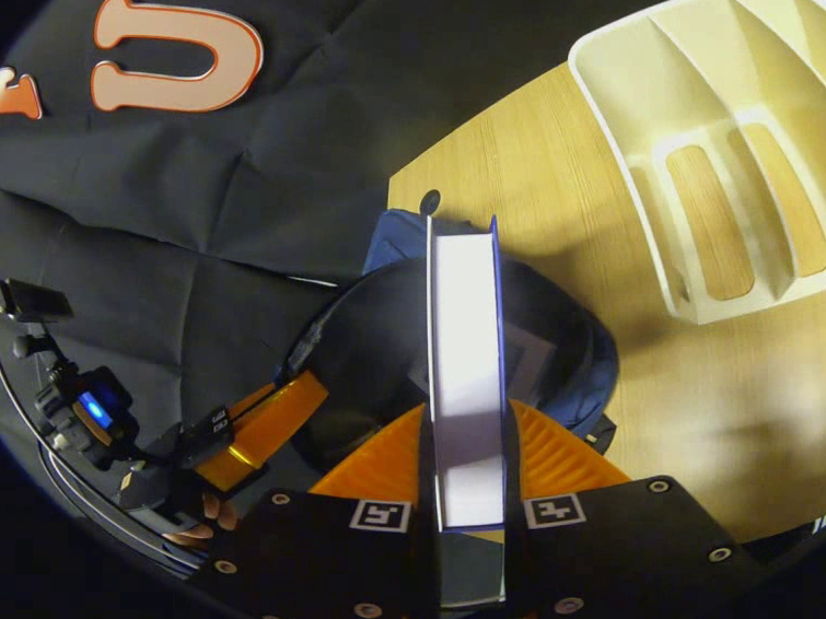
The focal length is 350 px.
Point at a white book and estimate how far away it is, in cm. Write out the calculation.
Position in the image: (465, 281)
Opposite edges: (429, 376), (502, 374)
Size in the image = sqrt((502 - 429)^2 + (376 - 374)^2) = 73 px
Physical size: about 3.2 cm
Depth = focal length * physical size / size in the image = 350 * 3.2 / 73 = 15.3 cm
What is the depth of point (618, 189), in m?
0.379
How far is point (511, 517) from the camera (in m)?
0.062
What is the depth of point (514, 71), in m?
0.479
